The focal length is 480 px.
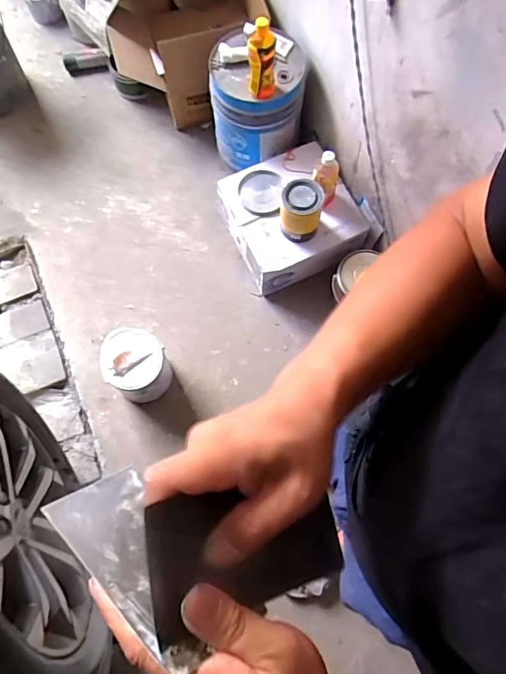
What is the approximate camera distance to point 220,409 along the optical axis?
4.472 ft

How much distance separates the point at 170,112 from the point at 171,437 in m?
1.09

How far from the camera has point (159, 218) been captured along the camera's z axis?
1565 mm

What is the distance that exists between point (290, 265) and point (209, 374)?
388 mm

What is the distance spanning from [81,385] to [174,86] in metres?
0.99

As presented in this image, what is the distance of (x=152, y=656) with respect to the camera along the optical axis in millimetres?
224

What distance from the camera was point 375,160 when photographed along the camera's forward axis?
4.069 feet

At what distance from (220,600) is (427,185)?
1035 millimetres

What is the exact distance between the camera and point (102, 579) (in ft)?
0.82

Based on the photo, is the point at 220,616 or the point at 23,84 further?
the point at 23,84

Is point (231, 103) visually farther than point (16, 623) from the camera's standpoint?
Yes

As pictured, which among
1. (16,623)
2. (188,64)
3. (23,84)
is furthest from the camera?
(23,84)

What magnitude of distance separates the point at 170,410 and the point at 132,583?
1.10 metres

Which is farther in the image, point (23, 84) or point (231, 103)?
point (23, 84)

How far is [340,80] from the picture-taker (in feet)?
4.07

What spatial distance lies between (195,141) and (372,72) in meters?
0.76

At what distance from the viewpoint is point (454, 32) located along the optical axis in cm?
82.1

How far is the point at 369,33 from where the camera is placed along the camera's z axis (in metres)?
1.03

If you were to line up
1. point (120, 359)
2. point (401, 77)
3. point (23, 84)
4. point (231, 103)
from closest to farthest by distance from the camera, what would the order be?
point (401, 77) < point (120, 359) < point (231, 103) < point (23, 84)

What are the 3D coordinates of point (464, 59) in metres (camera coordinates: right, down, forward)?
(0.363, -0.477, 0.818)

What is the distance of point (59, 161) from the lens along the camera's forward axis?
65.37 inches

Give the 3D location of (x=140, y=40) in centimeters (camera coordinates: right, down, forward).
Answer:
(-37.8, -99.8, 160.0)

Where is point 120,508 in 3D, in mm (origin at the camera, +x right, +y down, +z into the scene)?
(-84, 109, 303)
